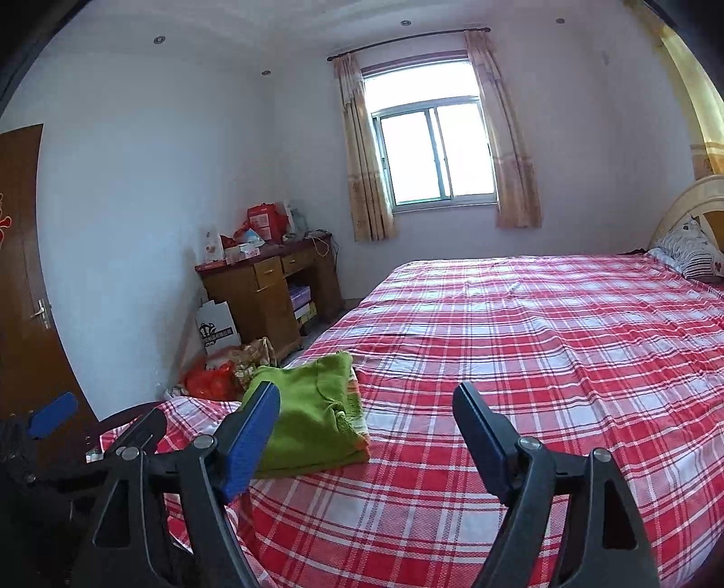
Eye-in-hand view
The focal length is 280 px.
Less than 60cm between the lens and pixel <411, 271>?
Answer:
nope
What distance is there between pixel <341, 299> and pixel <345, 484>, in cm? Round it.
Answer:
233cm
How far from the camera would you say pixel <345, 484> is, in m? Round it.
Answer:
0.29m
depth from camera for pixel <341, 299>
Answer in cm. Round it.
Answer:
259cm
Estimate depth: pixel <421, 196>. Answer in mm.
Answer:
2175mm
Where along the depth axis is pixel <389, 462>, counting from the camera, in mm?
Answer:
317mm
